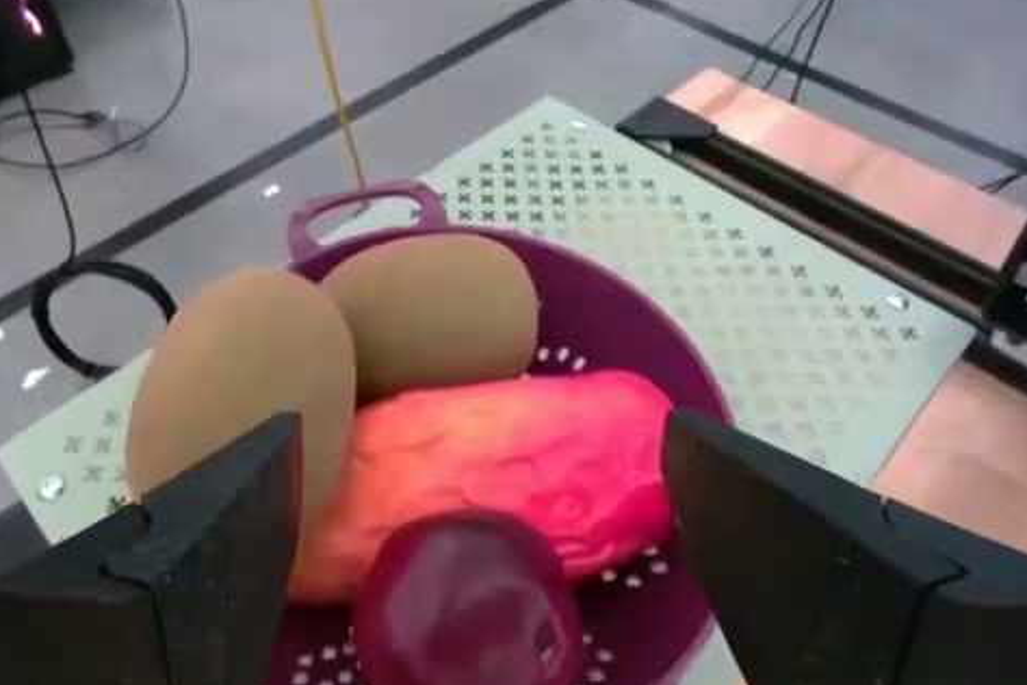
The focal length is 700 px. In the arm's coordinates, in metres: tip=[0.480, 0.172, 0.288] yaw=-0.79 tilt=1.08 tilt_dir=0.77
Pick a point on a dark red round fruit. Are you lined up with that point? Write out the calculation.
Dark red round fruit: pixel (462, 599)
Spot straight below the gripper: (460, 540)
Gap right in the picture ≈ 0.000 m
Gap up in the picture ≈ -0.011 m
Picture right, in the arm's axes = (cos(yaw), sin(yaw)) = (cos(-0.79), sin(-0.79)) = (0.704, -0.710)
Picture up, in the arm's axes = (-sin(yaw), cos(yaw)) = (0.710, 0.704)
Move = gap right × picture right + gap up × picture up = 0.000 × (0.704, -0.710) + (-0.011) × (0.710, 0.704) = (-0.008, -0.008) m
Goal = tip + move = (0.480, 0.172) + (-0.008, -0.008) = (0.472, 0.164) m
Distance to move = √((-0.008)² + (-0.008)²) = 0.011 m
Lined up (within 0.02 m)? 0.011 < 0.02, so yes
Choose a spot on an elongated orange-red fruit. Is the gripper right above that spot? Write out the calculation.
Elongated orange-red fruit: pixel (529, 456)
Spot straight below the gripper: (460, 540)
Gap right in the picture ≈ 0.019 m
Gap up in the picture ≈ 0.030 m
Picture right, in the arm's axes = (cos(yaw), sin(yaw)) = (cos(-0.79), sin(-0.79)) = (0.704, -0.710)
Picture up, in the arm's axes = (-sin(yaw), cos(yaw)) = (0.710, 0.704)
Move = gap right × picture right + gap up × picture up = 0.019 × (0.704, -0.710) + 0.030 × (0.710, 0.704) = (0.035, 0.008) m
Goal = tip + move = (0.480, 0.172) + (0.035, 0.008) = (0.515, 0.180) m
Distance to move = √(0.035² + 0.008²) = 0.036 m
Lined up (within 0.02 m)? 0.036 ≥ 0.02, so no
